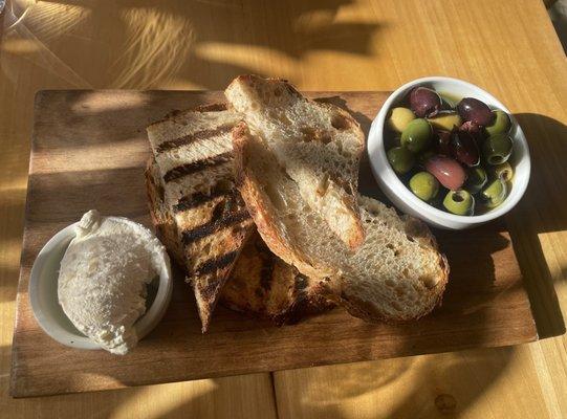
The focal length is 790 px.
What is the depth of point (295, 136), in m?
0.49
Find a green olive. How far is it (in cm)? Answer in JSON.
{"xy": [416, 135], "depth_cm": 46.5}
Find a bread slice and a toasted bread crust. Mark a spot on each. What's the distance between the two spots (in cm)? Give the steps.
Bread slice: pixel (200, 197), depth ~ 46.5 cm
Toasted bread crust: pixel (314, 269), depth ~ 44.9 cm
Offset across the image ~ 7.8 cm
Depth offset = 46.5 - 44.9 = 1.6 cm
Total distance = sqrt(offset across the image**2 + depth offset**2) = sqrt(7.8**2 + 1.6**2) = 8.0 cm
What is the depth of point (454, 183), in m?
0.47
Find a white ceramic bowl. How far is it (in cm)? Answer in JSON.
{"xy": [416, 202], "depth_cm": 46.7}
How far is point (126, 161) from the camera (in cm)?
49.8
